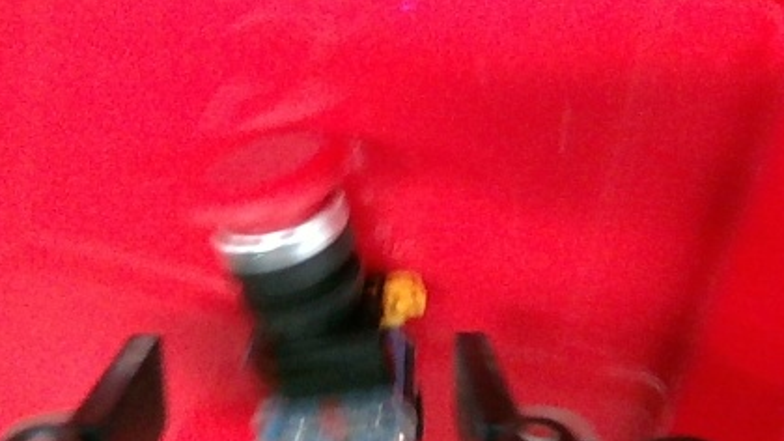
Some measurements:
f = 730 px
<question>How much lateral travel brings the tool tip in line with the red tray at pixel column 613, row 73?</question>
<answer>right 6.8 cm</answer>
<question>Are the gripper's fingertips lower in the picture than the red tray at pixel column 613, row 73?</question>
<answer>yes</answer>
